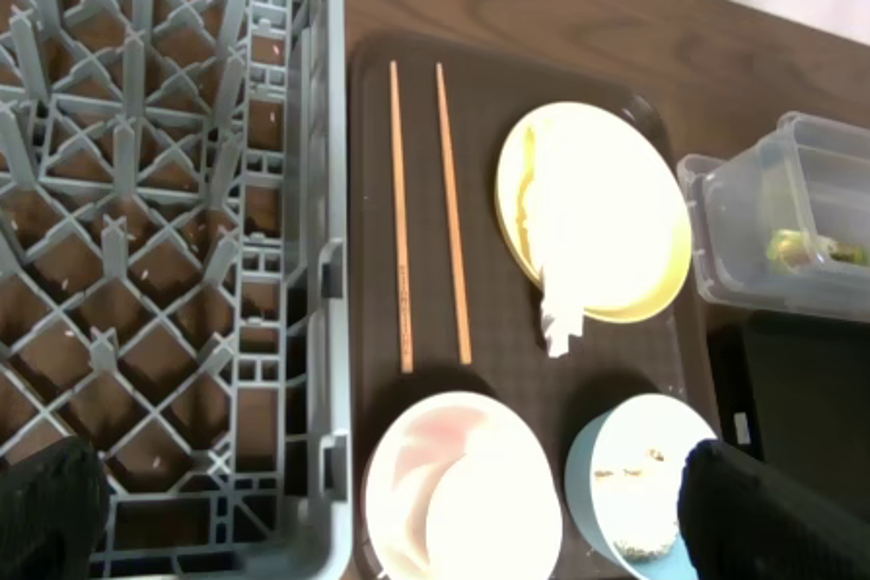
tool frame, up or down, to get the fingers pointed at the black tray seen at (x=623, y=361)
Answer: In the gripper frame, pointing straight at the black tray seen at (x=623, y=361) requires the gripper to move down.
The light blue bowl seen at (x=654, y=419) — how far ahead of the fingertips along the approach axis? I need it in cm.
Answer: Roughly 28.3 cm ahead of the tips.
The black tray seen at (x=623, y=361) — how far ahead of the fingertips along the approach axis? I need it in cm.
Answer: Roughly 32.9 cm ahead of the tips.
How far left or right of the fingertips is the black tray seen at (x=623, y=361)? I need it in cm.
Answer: From here, 18.4 cm right.
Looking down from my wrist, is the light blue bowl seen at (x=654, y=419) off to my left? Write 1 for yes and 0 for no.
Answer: 0
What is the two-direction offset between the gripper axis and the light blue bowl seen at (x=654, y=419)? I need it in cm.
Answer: It's 19.4 cm right and 23.5 cm down in the gripper's frame.
